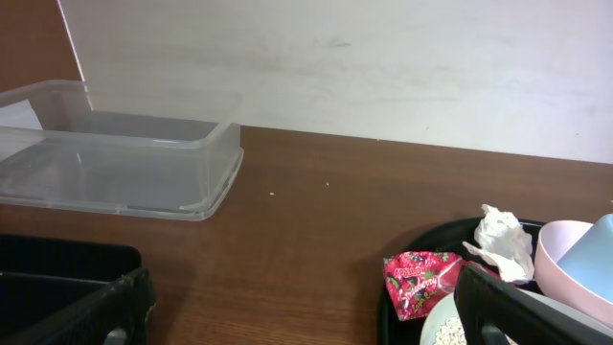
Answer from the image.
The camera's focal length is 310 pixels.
how far ahead of the gripper tips is the red wrapper along its axis
Answer in a sentence.
I'd say 157 mm.
How far must the arm move sideways so the gripper is aligned with the red wrapper? Tell me briefly.
112 mm to the right, approximately.
